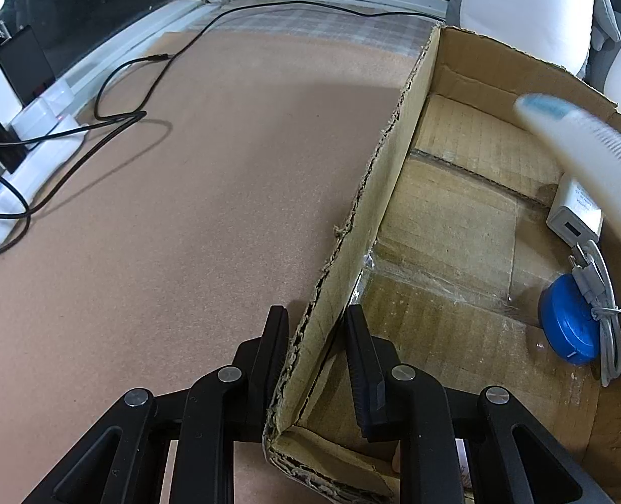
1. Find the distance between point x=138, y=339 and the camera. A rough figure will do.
5 in
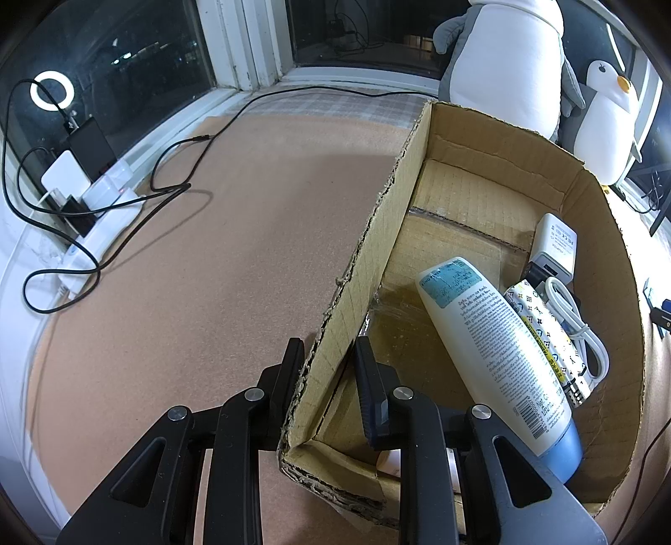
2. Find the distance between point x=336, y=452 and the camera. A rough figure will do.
4 in
